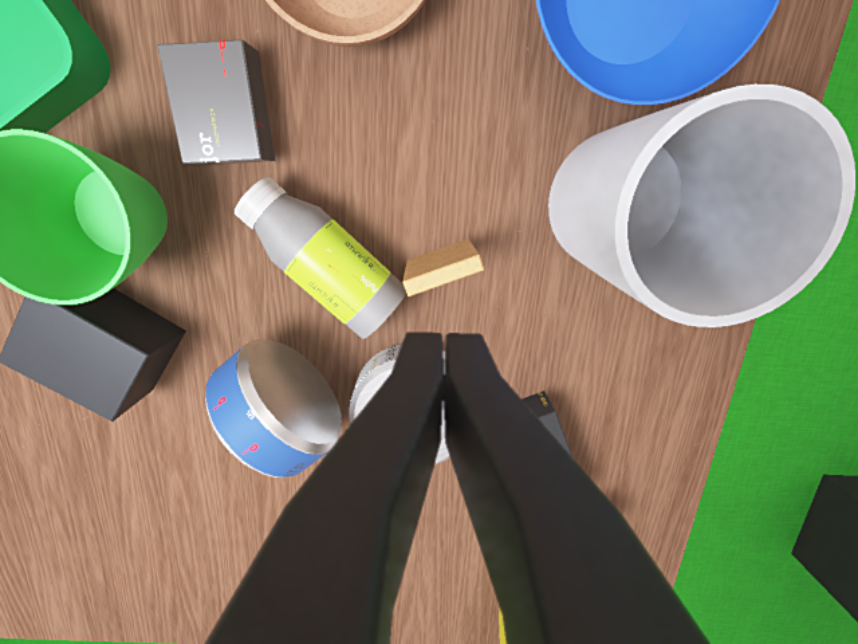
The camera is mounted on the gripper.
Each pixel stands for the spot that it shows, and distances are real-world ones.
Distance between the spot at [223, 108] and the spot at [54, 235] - 0.132 meters
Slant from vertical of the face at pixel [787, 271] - 1 deg
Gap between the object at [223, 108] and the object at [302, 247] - 0.009 meters
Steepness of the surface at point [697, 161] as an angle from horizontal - 88 deg
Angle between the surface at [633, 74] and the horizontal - 46 deg
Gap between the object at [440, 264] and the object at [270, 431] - 0.097 meters
